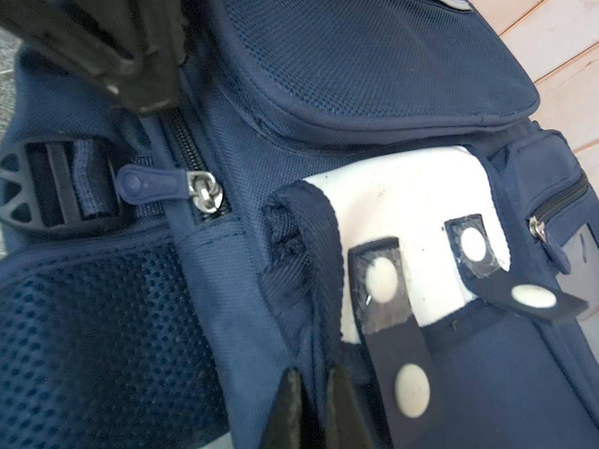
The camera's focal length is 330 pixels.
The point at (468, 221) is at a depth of 0.139m.
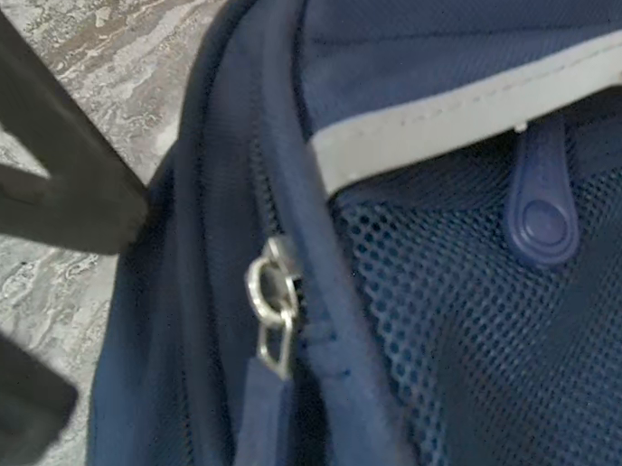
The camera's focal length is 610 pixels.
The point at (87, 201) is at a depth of 0.109m.
